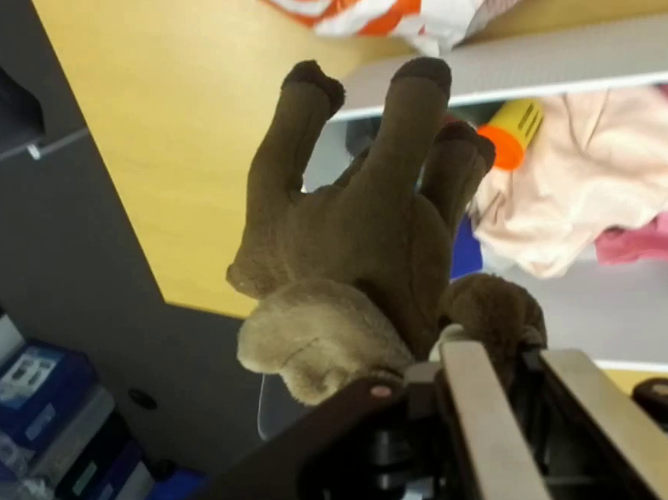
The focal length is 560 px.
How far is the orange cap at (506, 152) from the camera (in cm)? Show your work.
Real size ≈ 4.3 cm
Endpoints: (493, 126), (514, 168)
Size in the image = √((514 - 493)² + (168 - 126)²) = 47 px
Depth = focal length · real size / size in the image = 560 · 4.3 / 47 = 51.2 cm
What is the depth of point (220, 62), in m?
0.654
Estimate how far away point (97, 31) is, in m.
0.684
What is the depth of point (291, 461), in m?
0.094
